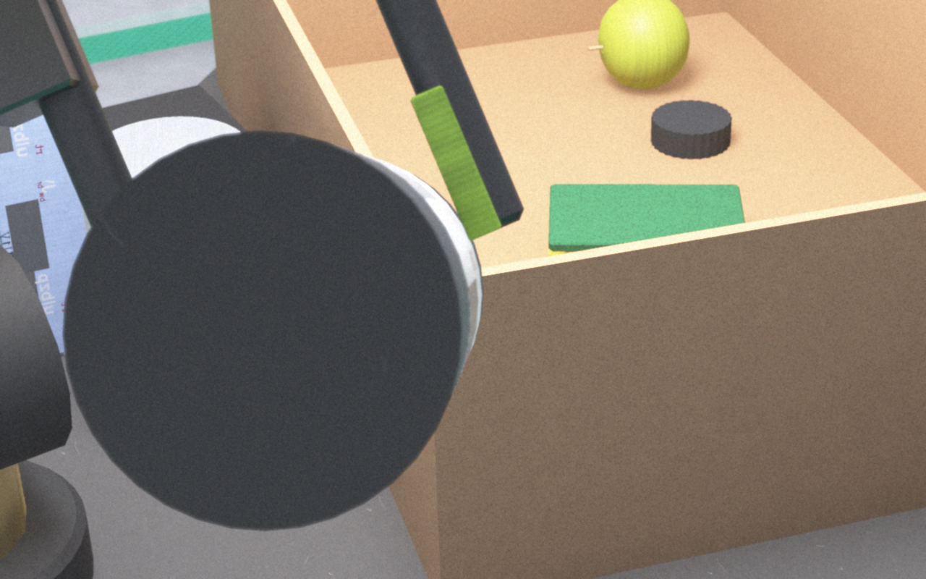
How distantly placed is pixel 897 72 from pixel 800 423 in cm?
39.9

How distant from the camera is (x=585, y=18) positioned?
1.360 metres

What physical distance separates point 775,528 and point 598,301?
16.8cm

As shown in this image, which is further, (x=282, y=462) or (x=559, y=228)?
(x=559, y=228)

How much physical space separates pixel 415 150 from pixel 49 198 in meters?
0.314

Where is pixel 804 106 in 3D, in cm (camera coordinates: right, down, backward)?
(23.5, -12.5, -124.4)

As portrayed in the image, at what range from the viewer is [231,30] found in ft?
3.892

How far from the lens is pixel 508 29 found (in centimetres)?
134.7

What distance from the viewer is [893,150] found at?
116.7 centimetres

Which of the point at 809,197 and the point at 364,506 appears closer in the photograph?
the point at 364,506

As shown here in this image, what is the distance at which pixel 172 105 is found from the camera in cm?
106.9

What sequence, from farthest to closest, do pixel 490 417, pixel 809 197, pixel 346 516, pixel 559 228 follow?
pixel 809 197, pixel 559 228, pixel 346 516, pixel 490 417

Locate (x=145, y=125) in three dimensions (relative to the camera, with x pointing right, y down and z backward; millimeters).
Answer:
(-161, -83, -916)

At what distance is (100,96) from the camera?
8.339 feet

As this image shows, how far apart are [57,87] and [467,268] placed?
0.104 meters

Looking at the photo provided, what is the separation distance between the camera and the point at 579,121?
4.048ft

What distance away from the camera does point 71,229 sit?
96.8 centimetres

